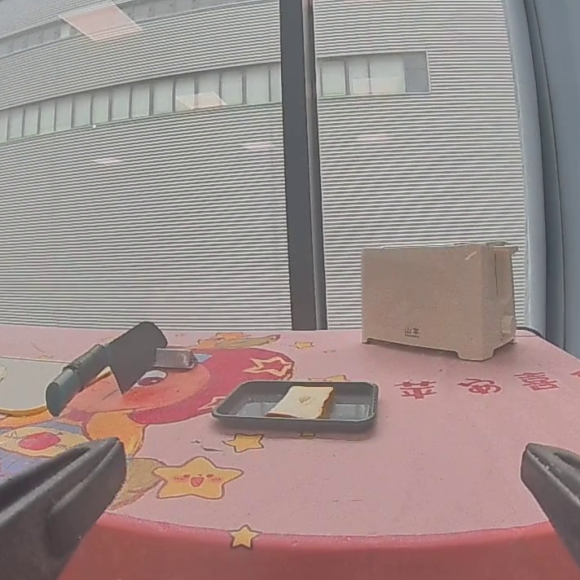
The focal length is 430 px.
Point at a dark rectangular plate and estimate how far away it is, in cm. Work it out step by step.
Location: (261, 415)
Edges: (215, 406), (376, 408)
Size in the image = √((376 - 215)² + (408 - 406)²) = 161 px
Real size ≈ 16.3 cm
Depth = focal length × real size / size in the image = 430 × 16.3 / 161 = 43.5 cm
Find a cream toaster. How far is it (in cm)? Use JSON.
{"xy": [438, 300], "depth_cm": 59.8}
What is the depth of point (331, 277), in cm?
114.4
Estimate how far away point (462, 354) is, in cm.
56.8
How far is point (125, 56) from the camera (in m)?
1.25
